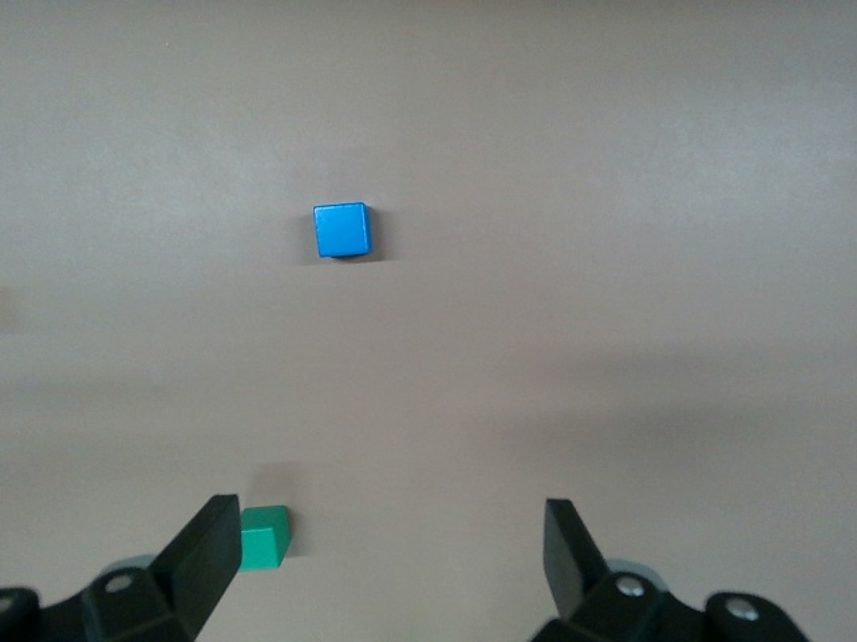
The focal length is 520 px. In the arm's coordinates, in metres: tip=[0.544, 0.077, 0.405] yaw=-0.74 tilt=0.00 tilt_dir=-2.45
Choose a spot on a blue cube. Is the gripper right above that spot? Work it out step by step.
Blue cube: pixel (342, 232)
Spot straight below the gripper: (418, 333)
Offset right in the image ≈ -0.073 m
Offset up in the image ≈ 0.109 m
Image right, in the arm's axes = (cos(yaw), sin(yaw)) = (cos(-0.74), sin(-0.74)) = (0.738, -0.674)
Image up, in the arm's axes = (-sin(yaw), cos(yaw)) = (0.674, 0.738)
Move = offset right · image right + offset up · image up = -0.073 · (0.738, -0.674) + 0.109 · (0.674, 0.738) = (0.020, 0.130) m
New position = tip + move = (0.544, 0.077) + (0.020, 0.130) = (0.564, 0.207) m
Length of the move = √(0.020² + 0.130²) = 0.132 m
Lined up (within 0.02 m)? 0.132 ≥ 0.02, so no
